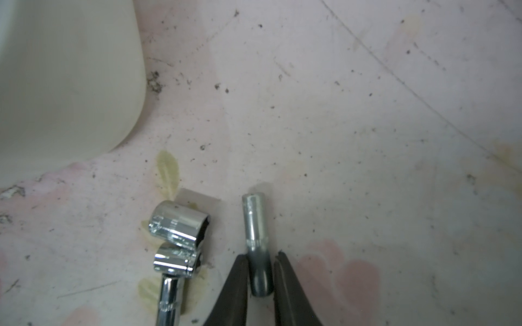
Does dragging the longer chrome shaft rightward take it away from the middle of the image?
1: no 2: yes

1: no

Which of the slim grey metal socket or the longer chrome shaft does not have the other one to its left, from the camera's view?
1: the longer chrome shaft 2: the slim grey metal socket

1: the longer chrome shaft

